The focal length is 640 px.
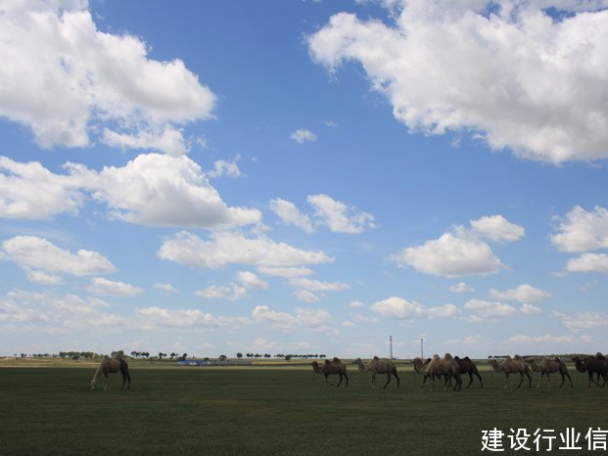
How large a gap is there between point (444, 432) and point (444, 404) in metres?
8.97

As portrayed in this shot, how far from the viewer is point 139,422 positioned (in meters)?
20.2

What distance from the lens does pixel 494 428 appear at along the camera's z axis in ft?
60.1

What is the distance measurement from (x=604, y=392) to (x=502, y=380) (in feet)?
66.7

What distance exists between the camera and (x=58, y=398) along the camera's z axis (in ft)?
98.1

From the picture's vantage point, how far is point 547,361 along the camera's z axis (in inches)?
1731

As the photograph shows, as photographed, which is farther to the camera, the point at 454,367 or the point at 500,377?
the point at 500,377

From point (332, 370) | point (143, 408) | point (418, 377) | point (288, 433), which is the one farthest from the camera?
point (418, 377)

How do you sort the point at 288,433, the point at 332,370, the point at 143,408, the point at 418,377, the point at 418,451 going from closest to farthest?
the point at 418,451 → the point at 288,433 → the point at 143,408 → the point at 332,370 → the point at 418,377

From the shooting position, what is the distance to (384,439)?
16301 mm

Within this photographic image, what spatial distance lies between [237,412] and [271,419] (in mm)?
2775

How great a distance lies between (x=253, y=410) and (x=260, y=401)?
4.49 meters

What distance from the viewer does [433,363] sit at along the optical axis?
37.6 m

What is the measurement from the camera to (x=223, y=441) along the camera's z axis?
16.1m

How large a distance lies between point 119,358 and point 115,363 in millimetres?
670

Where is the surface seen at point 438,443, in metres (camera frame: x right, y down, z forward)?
(3.27, 5.26, 15.53)

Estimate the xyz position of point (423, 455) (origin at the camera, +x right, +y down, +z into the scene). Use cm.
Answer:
(263, 501, 1402)

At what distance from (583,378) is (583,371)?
559 inches

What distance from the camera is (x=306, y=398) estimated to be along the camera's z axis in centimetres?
3052

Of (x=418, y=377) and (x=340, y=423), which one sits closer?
(x=340, y=423)

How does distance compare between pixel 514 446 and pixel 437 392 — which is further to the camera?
pixel 437 392

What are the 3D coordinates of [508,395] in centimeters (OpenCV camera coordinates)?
(1029, 845, 3199)

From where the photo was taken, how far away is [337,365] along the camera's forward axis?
147ft
